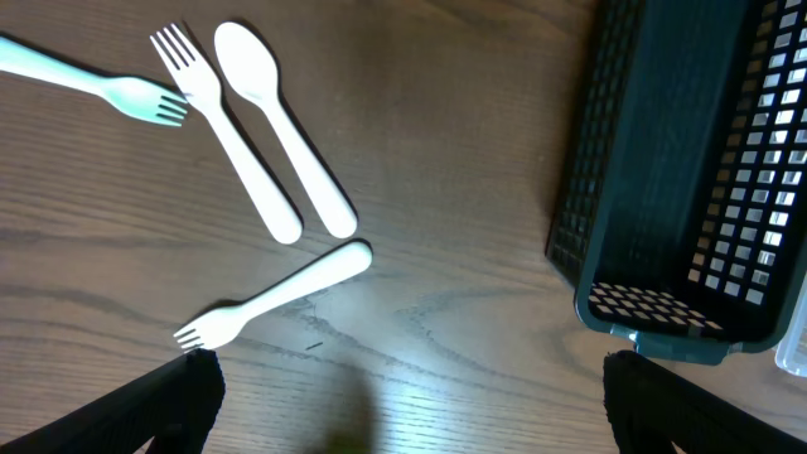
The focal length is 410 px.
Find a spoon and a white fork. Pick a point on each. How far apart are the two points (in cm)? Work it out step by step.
Spoon: at (247, 63), depth ≈ 27.3 cm
White fork: at (194, 77), depth ≈ 27.5 cm
Gap in the image plane ≈ 3.8 cm
Depth gap = 27.5 - 27.3 = 0.2 cm
Straight-line distance = √(gap in the image plane² + depth gap²) = √(3.8² + 0.2²) = 3.8 cm
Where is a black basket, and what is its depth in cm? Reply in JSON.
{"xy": [676, 245], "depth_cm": 30.8}
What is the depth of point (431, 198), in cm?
29.9
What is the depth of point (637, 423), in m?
0.081
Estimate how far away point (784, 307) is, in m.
0.230
